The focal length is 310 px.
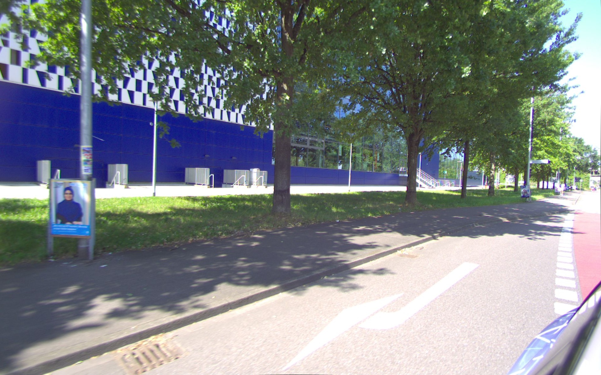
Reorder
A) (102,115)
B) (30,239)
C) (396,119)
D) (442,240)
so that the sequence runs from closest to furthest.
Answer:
(30,239) → (442,240) → (396,119) → (102,115)

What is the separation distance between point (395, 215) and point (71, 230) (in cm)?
1109

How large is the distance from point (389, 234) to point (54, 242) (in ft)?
24.4

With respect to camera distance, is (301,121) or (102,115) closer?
(301,121)

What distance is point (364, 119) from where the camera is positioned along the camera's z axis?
19.6m

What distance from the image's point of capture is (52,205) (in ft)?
16.2

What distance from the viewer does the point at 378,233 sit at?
8.48 meters

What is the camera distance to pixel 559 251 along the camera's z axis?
7118 mm

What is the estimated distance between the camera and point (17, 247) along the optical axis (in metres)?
5.22

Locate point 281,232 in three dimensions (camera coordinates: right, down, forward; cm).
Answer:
(-38, 121, 799)

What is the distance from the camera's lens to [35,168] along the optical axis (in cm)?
1605

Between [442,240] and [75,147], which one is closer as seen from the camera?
[442,240]

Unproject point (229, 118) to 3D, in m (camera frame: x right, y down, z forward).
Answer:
(-5.29, -4.97, 24.51)

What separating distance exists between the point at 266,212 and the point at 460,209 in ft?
35.5

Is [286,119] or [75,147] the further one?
[75,147]

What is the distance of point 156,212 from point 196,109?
4.08 m

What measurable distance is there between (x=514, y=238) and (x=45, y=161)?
740 inches

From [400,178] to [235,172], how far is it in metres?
31.4

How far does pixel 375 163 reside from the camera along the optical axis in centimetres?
5694

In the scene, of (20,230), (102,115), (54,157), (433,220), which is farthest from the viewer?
(102,115)

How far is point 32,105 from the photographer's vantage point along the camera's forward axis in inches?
625

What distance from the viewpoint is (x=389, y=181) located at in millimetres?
44847

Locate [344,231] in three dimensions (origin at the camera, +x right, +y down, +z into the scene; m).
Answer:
(1.32, 1.26, 8.57)
